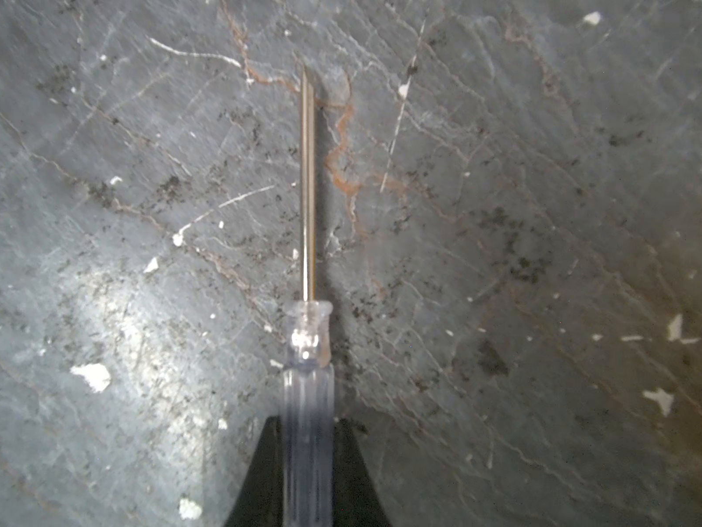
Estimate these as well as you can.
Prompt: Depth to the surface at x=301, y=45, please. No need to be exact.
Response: 103 mm.

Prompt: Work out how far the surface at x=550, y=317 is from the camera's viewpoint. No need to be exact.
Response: 112 mm.

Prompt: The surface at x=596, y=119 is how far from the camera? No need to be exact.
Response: 118 mm.

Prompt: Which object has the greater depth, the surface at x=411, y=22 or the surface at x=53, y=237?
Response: The surface at x=411, y=22.

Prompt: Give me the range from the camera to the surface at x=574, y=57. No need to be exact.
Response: 118 mm.

